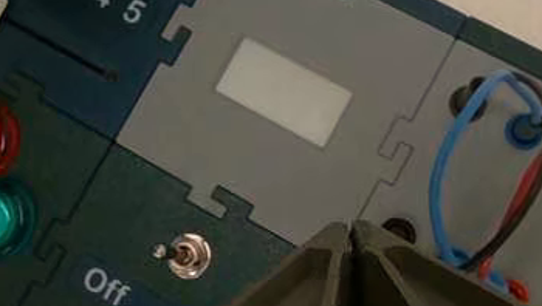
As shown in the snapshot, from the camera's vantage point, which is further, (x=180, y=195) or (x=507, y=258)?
(x=180, y=195)

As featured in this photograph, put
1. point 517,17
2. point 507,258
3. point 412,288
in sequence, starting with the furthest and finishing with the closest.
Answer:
point 517,17
point 507,258
point 412,288

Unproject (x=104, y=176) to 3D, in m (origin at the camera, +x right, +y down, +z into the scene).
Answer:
(-0.064, 0.009, 0.262)

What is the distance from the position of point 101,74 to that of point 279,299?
0.189 metres

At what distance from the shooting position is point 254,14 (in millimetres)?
260

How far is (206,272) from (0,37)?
0.423ft

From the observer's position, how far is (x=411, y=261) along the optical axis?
0.111 metres

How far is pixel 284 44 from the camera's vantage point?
25.7cm

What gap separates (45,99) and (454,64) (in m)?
0.162

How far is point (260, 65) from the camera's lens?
0.258 meters

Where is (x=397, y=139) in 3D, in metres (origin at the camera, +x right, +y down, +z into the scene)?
(0.048, -0.005, 0.245)

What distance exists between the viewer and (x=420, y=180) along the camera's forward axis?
0.792 feet

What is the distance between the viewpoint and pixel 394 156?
244 mm

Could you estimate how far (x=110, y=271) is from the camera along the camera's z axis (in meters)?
0.257

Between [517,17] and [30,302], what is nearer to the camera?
[30,302]

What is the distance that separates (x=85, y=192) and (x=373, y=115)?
0.116 metres

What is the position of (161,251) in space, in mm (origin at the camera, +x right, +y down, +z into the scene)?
(-41, 37, 254)

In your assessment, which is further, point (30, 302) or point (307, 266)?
point (30, 302)

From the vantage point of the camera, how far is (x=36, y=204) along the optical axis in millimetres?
265

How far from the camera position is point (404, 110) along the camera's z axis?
0.246 metres

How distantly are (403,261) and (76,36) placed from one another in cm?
19.9

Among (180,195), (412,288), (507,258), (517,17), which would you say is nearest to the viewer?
(412,288)
